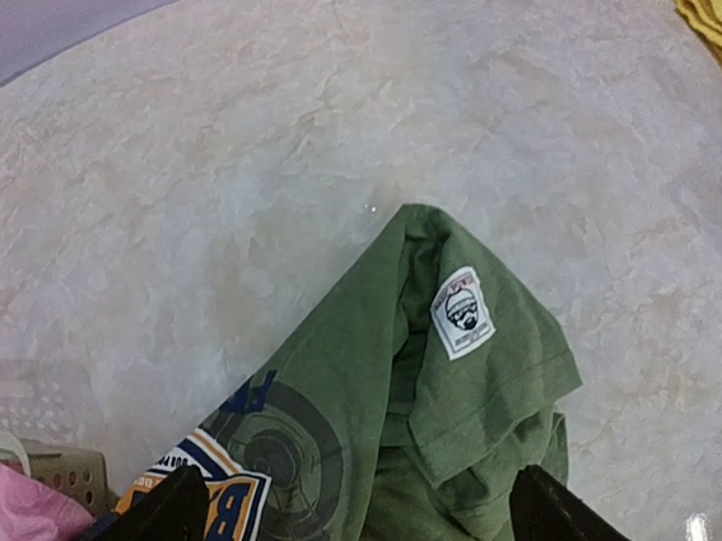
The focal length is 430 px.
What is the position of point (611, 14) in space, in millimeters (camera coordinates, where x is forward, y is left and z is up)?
(338, -256, 261)

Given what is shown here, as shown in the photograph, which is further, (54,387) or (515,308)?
(54,387)

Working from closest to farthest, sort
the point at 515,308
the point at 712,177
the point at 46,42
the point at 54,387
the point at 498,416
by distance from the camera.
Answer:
the point at 498,416, the point at 515,308, the point at 54,387, the point at 712,177, the point at 46,42

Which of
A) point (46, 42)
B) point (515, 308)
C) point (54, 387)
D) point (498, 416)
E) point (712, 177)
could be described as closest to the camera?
point (498, 416)

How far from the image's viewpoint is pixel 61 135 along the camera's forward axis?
32.8cm

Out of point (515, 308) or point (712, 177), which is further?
point (712, 177)

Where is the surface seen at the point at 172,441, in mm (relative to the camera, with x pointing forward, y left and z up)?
(245, 121, -109)

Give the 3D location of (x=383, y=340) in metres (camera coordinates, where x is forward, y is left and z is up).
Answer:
(0.222, -0.012, -0.036)

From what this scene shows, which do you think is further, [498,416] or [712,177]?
[712,177]

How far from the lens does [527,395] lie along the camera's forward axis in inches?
8.01

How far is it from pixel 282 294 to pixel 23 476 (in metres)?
0.190

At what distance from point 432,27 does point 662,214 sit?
0.804ft

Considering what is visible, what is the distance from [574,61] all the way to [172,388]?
408 millimetres

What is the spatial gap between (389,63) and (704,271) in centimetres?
29.8

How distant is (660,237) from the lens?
0.267 metres

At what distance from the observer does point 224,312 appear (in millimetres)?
269

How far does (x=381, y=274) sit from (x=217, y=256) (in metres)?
0.117

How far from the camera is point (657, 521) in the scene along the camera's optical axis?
0.683 ft

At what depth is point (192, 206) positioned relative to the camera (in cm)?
29.3

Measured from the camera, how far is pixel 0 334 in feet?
0.896

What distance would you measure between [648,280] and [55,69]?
595 millimetres

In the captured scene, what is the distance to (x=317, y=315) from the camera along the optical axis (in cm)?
24.1

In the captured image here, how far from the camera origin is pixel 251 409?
21.8 cm
